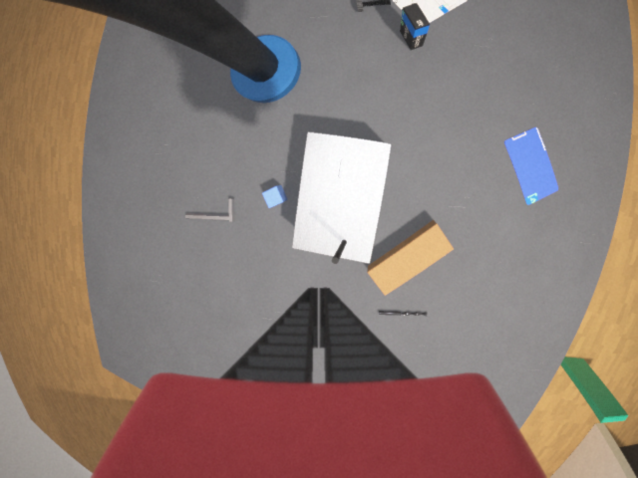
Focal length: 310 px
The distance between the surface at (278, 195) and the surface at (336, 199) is 86 millimetres.
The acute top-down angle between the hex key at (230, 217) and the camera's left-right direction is 1°.
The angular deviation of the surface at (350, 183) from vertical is 90°.
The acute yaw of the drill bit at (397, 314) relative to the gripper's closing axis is 1°.
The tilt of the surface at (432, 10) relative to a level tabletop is 0°.
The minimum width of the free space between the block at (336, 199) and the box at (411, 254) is 15 millimetres.
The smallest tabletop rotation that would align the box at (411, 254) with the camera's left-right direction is 39°.
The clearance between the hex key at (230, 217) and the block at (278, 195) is 47 millimetres.
